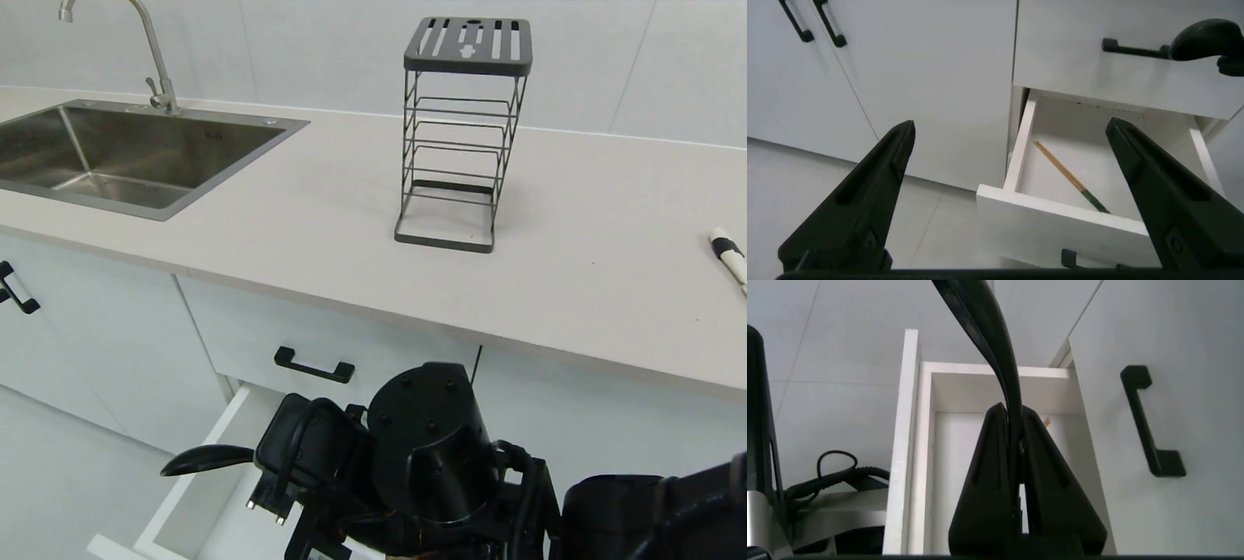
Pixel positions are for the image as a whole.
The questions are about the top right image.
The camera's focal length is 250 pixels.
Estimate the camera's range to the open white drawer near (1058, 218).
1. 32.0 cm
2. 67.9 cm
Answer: 1
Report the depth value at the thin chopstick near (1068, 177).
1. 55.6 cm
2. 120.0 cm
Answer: 1
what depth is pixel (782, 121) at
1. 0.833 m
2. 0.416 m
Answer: 1
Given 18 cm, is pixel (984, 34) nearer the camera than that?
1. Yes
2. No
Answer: 2
